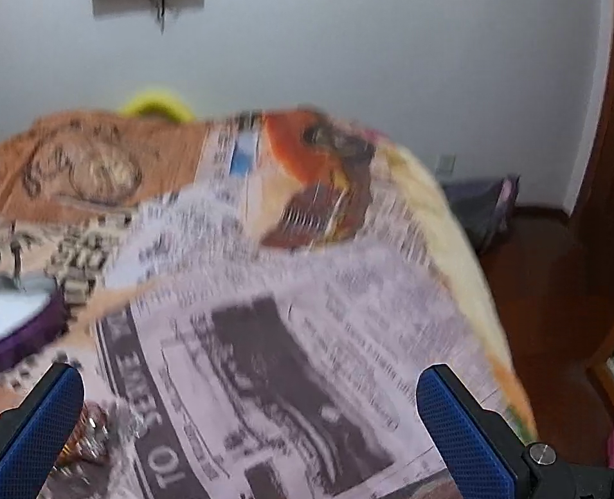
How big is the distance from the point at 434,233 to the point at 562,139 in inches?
66.36

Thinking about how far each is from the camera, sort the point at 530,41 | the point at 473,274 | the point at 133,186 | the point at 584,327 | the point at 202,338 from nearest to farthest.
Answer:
the point at 202,338 → the point at 473,274 → the point at 133,186 → the point at 584,327 → the point at 530,41

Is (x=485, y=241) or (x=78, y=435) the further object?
(x=485, y=241)

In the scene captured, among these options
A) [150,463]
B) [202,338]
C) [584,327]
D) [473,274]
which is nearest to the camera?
[150,463]

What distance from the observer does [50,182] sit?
552mm

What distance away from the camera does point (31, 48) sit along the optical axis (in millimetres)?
1119

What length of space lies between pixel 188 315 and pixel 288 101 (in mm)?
1313

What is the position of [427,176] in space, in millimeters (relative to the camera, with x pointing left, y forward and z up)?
(-225, 701, 133)

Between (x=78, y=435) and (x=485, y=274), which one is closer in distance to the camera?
(x=78, y=435)

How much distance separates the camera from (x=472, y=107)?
1.543 metres

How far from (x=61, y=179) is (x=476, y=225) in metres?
1.440

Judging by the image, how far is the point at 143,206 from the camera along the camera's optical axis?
45.9 centimetres

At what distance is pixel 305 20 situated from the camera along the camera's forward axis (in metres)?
1.276

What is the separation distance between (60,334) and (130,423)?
0.491 feet

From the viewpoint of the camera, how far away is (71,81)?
1239 millimetres

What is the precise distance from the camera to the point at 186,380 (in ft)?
0.759

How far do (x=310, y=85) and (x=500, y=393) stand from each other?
54.13 inches

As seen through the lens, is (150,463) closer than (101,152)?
Yes

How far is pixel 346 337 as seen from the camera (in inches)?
12.17

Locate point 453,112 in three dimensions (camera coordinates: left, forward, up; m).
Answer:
(-0.640, 1.548, 0.575)

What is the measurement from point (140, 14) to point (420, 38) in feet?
3.458

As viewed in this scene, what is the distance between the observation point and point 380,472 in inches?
7.88

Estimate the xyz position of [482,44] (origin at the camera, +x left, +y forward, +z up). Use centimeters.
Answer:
(-76.1, 138.3, 84.2)
